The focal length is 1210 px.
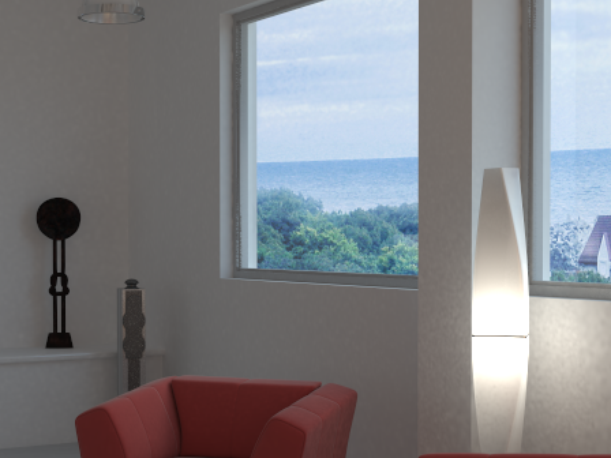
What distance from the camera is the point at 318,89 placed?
7.45m

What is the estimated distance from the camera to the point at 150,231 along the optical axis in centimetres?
914

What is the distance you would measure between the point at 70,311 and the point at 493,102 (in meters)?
4.48

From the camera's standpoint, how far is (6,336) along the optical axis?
351 inches

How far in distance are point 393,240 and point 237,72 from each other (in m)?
2.06

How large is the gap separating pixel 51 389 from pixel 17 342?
2.19ft

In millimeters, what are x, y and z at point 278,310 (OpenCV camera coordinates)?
(-169, 509, 7586)

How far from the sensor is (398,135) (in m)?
6.78

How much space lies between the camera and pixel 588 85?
221 inches

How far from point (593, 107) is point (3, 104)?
4.89 metres

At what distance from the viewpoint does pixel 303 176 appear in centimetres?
759

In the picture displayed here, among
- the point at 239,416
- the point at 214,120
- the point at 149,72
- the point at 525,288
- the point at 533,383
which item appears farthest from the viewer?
the point at 149,72

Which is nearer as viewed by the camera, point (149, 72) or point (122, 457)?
point (122, 457)

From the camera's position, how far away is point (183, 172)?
8688 millimetres

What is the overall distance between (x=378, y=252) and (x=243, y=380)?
118 centimetres

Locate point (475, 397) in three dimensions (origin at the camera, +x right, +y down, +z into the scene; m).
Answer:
(0.74, 0.73, 5.33)

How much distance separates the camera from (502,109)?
588 cm

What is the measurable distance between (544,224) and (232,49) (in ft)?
10.4

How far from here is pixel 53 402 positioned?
8505 mm

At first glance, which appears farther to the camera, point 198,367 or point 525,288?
point 198,367

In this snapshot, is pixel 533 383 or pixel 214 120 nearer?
pixel 533 383

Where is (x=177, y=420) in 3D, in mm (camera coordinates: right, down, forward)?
(-662, 995, 6226)

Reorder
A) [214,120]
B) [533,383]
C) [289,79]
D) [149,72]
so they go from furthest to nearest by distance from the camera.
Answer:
1. [149,72]
2. [214,120]
3. [289,79]
4. [533,383]
